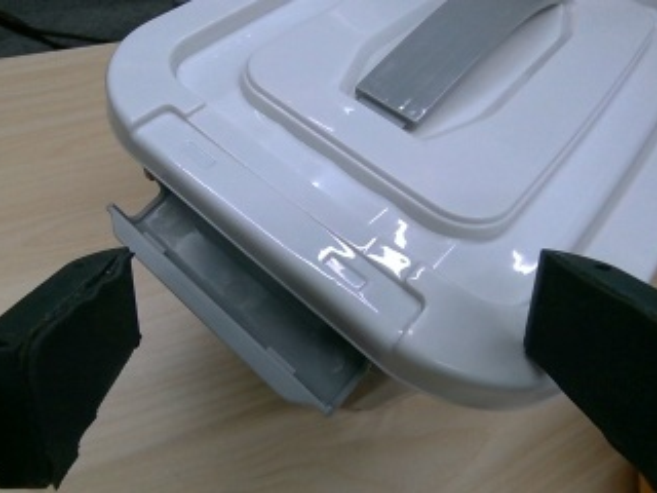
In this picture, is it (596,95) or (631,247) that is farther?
(596,95)

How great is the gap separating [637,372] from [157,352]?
205 mm

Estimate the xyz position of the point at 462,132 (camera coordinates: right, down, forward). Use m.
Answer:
(0.041, -0.035, 0.142)

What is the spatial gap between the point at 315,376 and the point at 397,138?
73 mm

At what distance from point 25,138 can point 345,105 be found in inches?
9.98

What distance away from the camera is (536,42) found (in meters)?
0.174

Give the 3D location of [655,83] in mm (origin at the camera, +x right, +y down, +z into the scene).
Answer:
(120, -60, 174)

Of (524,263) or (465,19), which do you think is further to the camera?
(465,19)

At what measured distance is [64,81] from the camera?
12.47 inches

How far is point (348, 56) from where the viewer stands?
155 mm

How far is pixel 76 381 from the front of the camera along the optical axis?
68mm

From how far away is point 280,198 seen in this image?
11.9cm

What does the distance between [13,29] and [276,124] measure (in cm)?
161.7

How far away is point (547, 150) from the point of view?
14.3 centimetres

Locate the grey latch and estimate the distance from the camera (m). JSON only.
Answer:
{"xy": [247, 309], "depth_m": 0.128}

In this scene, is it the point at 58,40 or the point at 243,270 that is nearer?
the point at 243,270

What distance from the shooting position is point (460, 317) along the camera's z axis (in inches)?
4.18

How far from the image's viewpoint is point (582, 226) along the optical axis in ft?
0.408
